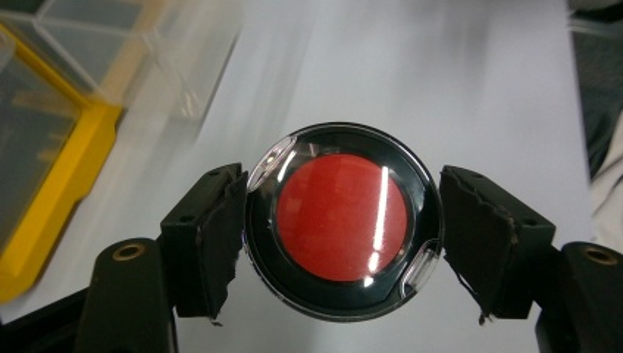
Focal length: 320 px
| the round red-faced disc at (340, 205) grip opening | 34 millimetres |
| the round red-faced disc at (340, 205) distance from lens | 84 millimetres |
